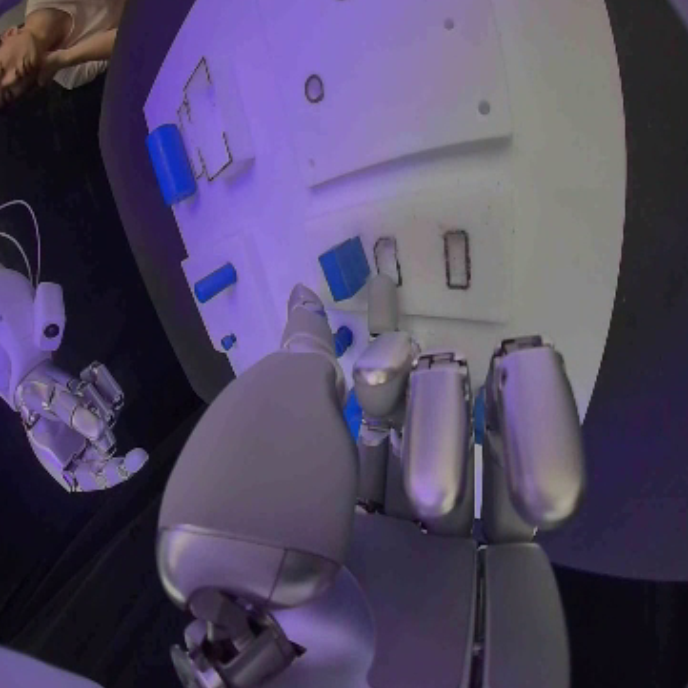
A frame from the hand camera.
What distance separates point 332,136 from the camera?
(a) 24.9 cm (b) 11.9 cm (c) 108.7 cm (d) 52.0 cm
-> (b) 11.9 cm
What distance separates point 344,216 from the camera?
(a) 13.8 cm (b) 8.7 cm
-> (a) 13.8 cm
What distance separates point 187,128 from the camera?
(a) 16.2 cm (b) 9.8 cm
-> (a) 16.2 cm
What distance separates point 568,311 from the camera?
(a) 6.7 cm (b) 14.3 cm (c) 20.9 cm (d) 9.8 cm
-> (d) 9.8 cm
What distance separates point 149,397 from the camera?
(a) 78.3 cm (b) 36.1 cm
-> (a) 78.3 cm
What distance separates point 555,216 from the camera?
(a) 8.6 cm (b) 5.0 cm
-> (a) 8.6 cm
